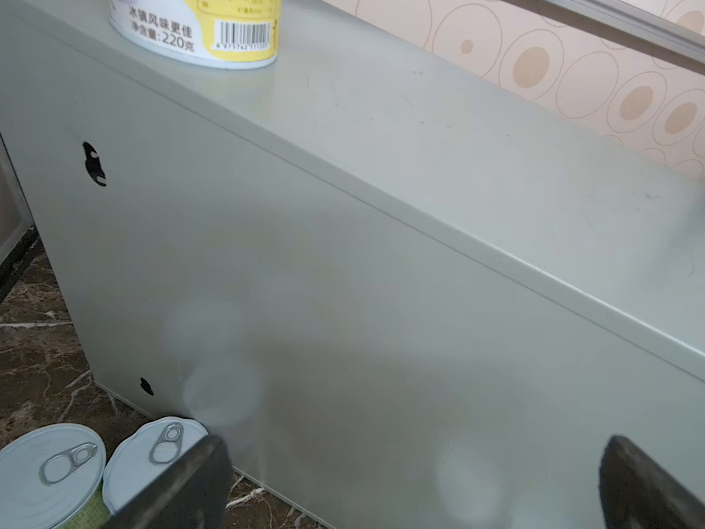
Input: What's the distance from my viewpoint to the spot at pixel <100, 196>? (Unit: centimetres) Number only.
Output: 23.8
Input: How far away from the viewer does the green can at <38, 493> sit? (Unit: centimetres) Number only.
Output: 32.0
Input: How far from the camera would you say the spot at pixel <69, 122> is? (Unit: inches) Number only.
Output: 8.4
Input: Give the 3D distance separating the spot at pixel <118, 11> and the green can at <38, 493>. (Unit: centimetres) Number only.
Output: 31.9
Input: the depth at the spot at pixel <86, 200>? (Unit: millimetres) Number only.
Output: 247
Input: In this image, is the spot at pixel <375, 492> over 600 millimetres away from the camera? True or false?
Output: False
